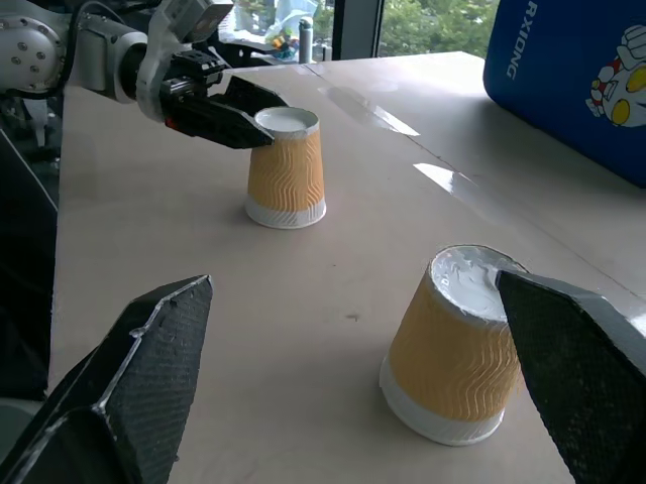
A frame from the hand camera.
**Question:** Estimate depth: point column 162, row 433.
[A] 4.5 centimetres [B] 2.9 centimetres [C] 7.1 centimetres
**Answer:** [C]

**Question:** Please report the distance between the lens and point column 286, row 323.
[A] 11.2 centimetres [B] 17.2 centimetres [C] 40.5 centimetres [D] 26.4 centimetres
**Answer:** [D]

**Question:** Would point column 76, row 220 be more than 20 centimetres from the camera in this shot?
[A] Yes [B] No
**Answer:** [A]

